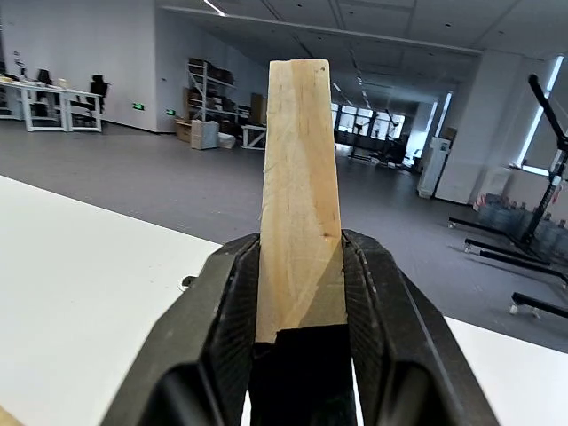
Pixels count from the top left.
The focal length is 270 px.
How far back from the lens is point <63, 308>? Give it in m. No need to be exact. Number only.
0.34

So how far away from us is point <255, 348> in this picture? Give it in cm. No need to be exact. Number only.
8

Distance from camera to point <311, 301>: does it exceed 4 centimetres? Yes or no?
Yes

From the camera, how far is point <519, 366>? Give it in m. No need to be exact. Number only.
0.38

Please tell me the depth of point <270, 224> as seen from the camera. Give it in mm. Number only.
97

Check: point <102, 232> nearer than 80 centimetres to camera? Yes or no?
Yes

